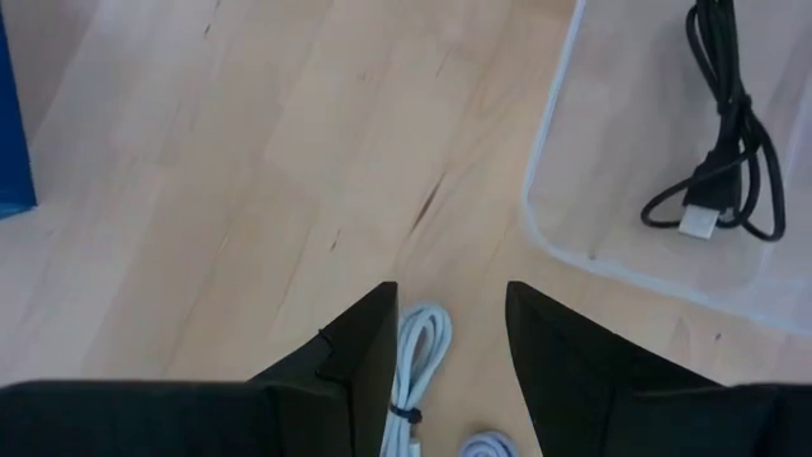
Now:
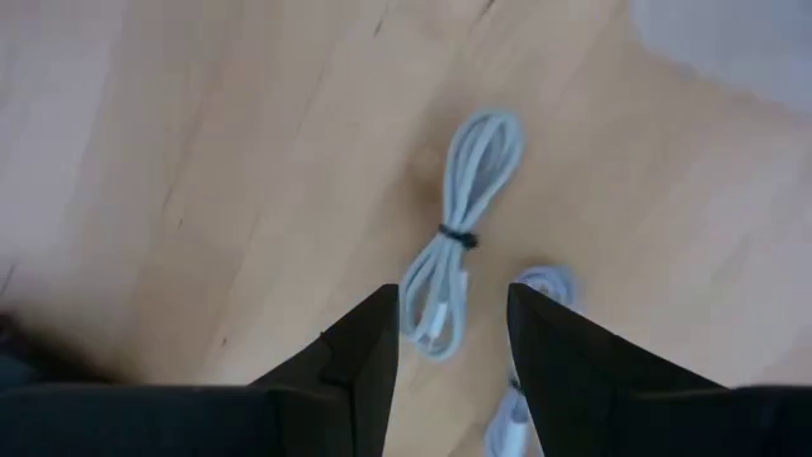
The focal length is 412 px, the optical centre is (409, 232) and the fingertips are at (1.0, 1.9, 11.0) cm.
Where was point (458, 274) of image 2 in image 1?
[409, 448]
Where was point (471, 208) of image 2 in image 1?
[414, 386]
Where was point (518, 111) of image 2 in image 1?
[447, 299]
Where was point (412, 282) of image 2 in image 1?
out of view
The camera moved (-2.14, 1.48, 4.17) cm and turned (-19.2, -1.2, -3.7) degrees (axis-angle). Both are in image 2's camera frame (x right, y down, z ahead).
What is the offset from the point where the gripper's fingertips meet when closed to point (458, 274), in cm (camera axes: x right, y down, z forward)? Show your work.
Match in image 1: (409, 448)
Lens distortion: small
With the camera's turn undone = (409, 448) rotated by (19.2, 1.2, 3.7) degrees = (409, 293)
Shift in x = 409 - 458 = -49 px
Pixels from centre = 409 - 409 = 0 px
Depth = (focal length * move right - pixels from centre * move ahead) / shift = (412 * (-2.14) - 0 * 4.17) / (-49) = (-881.68 - 0) / (-49) = -881.68 / (-49) = 18.0 cm
Right of the camera = (x - centre x) * depth / focal length = (458 - 409) * 18.0 / 412 = 2.1 cm
Down from the camera = (y - centre y) * depth / focal length = (274 - 232) * 18.0 / 412 = 1.8 cm
Offset = (right, down, depth) - fingertips = (2.1, 1.8, 18.0) - (1.0, 1.9, 11.0) = (1.1, -0.1, 7.0) cm
Between the fingers? no
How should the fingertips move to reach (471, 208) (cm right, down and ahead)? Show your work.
Match in image 1: (414, 386)
Lens distortion: small
With the camera's turn undone = (414, 386) rotated by (19.2, 1.2, 3.7) degrees = (417, 242)
Shift in x = 417 - 471 = -54 px
Pixels from centre = 417 - 409 = 8 px
Depth = (focal length * move right - pixels from centre * move ahead) / shift = (412 * (-2.14) - 8 * 4.17) / (-54) = (-881.68 - 33.36) / (-54) = -915.04 / (-54) = 16.9 cm
Right of the camera = (x - centre x) * depth / focal length = (471 - 409) * 16.9 / 412 = 2.5 cm
Down from the camera = (y - centre y) * depth / focal length = (208 - 232) * 16.9 / 412 = -1.0 cm
Offset = (right, down, depth) - fingertips = (2.5, -1.0, 16.9) - (1.0, 1.9, 11.0) = (1.5, -2.9, 5.9) cm
Between the fingers? no
